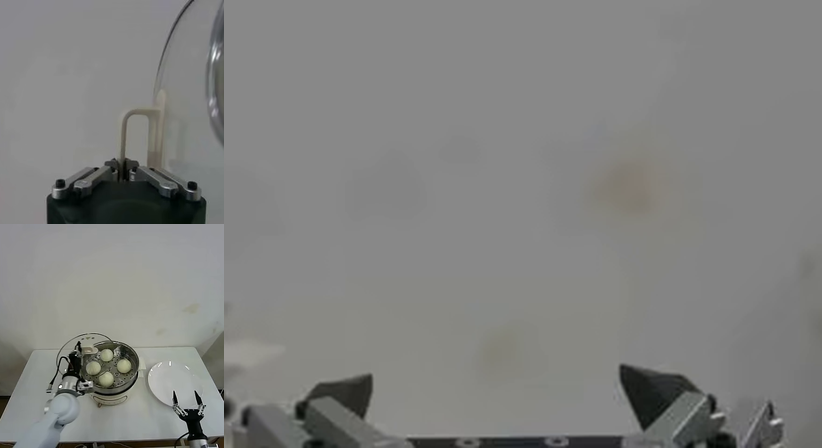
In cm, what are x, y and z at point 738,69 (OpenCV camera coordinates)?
(25.2, -18.1, 75.0)

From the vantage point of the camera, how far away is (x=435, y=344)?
68.3cm

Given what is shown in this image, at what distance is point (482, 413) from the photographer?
683 mm

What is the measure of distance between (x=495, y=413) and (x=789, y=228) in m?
0.404

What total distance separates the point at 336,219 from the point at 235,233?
0.116 meters

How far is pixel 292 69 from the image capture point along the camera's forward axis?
0.682 metres

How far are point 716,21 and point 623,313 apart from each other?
361 millimetres

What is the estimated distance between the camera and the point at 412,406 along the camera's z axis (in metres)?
0.675

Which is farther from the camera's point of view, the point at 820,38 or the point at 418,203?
the point at 820,38

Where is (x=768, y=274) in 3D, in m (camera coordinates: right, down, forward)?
(0.283, 0.059, 0.737)

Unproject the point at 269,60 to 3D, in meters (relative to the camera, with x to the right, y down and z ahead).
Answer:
(-0.289, -0.186, 0.680)

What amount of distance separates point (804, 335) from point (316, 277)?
1.854ft

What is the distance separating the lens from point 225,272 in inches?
26.23

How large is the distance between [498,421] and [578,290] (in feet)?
0.565

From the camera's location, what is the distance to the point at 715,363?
0.719 metres

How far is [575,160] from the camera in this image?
0.717m

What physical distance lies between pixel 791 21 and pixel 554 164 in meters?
0.334

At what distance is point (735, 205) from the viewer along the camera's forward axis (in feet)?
2.421

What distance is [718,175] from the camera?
738 millimetres

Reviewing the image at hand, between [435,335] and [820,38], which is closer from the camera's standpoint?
[435,335]
